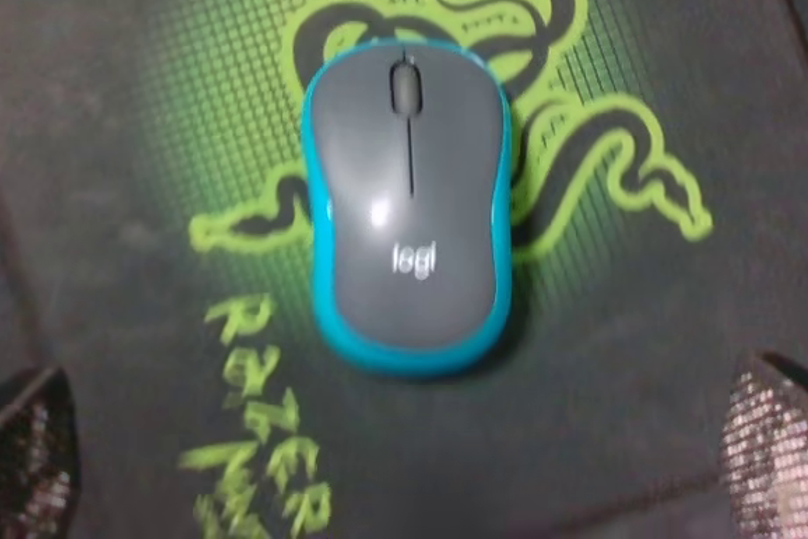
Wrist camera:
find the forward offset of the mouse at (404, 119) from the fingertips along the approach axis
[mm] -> 117
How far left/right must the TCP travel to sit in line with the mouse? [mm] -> 9 to the right
